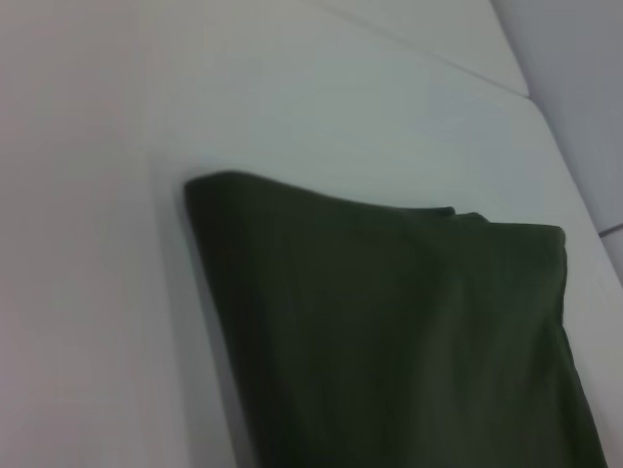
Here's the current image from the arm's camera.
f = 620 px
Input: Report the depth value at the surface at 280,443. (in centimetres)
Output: 24.5 cm.
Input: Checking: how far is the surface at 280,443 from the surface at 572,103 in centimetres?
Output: 62.8 cm.
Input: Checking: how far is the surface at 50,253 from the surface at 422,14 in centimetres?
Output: 46.9 cm.
